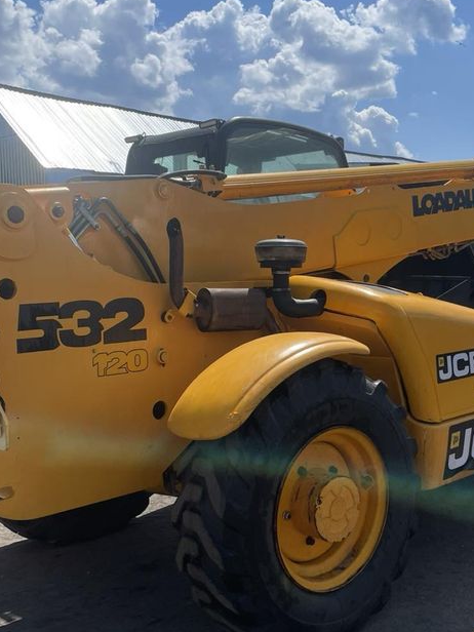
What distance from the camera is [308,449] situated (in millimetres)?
3369

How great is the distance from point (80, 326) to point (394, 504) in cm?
157

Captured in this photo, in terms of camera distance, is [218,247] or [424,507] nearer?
[218,247]

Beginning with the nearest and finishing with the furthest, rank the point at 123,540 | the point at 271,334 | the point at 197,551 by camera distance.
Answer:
the point at 197,551, the point at 271,334, the point at 123,540

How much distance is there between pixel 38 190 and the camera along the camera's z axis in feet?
11.2

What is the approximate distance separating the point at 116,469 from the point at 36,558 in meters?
1.46

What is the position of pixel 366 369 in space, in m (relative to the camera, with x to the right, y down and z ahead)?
(0.65, 0.27, 4.02)

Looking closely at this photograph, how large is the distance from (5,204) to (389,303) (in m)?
1.78

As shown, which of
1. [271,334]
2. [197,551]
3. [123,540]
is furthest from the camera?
[123,540]

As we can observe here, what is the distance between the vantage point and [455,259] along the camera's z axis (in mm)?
6041

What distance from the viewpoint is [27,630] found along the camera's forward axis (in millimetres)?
3637

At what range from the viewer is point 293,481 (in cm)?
332

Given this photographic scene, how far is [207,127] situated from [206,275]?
4.58ft

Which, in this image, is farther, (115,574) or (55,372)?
(115,574)

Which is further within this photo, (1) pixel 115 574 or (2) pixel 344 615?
(1) pixel 115 574

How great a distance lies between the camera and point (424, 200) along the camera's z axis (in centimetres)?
512

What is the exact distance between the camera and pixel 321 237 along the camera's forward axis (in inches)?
179

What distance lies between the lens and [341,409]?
3340 millimetres

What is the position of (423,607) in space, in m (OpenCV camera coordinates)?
(0.85, 1.33, 3.65)

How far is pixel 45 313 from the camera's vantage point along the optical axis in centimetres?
314

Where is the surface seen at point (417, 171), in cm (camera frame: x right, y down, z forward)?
(115, -92, 506)

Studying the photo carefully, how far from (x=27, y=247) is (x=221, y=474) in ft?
3.71

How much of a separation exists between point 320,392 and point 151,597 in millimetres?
1441
